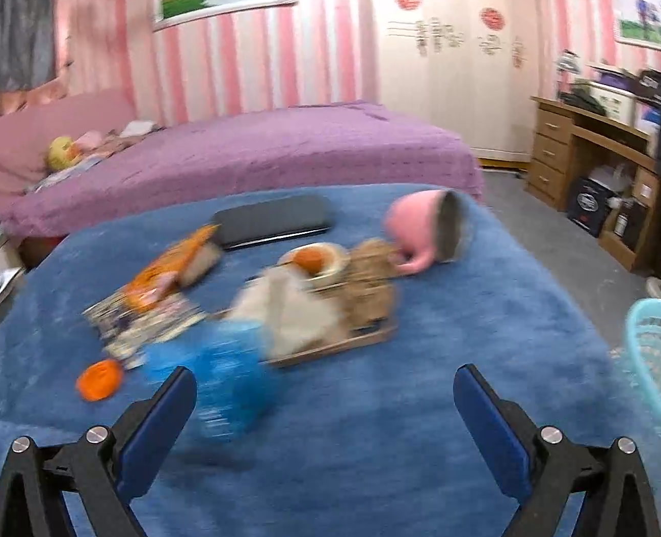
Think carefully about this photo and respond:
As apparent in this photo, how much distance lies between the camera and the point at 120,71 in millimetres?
2071

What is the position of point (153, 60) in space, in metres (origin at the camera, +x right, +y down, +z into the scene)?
(-1.622, -1.958, 2.108)

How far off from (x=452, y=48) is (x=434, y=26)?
229mm

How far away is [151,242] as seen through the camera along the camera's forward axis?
38.7 cm

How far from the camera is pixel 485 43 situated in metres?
1.842

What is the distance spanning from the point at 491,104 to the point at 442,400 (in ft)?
9.027

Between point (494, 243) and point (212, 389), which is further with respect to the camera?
point (494, 243)

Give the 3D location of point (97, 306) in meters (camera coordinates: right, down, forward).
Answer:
(-0.258, 0.039, 0.277)

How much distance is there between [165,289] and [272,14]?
9.546 ft

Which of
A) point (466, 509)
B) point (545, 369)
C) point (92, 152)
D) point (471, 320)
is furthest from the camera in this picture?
point (92, 152)

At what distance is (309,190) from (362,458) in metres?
0.397

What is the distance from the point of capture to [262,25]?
2120 mm

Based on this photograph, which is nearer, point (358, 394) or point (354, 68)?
point (358, 394)

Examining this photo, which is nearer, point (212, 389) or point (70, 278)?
point (212, 389)

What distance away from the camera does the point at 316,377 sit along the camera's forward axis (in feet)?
0.714

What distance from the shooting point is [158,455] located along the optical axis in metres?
0.069

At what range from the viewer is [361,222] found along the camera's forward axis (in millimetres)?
406

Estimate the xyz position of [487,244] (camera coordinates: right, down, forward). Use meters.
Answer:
(0.189, -0.030, 0.345)

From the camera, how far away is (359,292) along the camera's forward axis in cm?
23.8

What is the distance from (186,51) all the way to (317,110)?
5.048ft

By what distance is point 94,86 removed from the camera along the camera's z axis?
179.0cm

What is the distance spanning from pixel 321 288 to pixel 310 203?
0.170 m

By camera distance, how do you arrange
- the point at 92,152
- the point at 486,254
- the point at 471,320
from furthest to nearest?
the point at 92,152 > the point at 486,254 > the point at 471,320
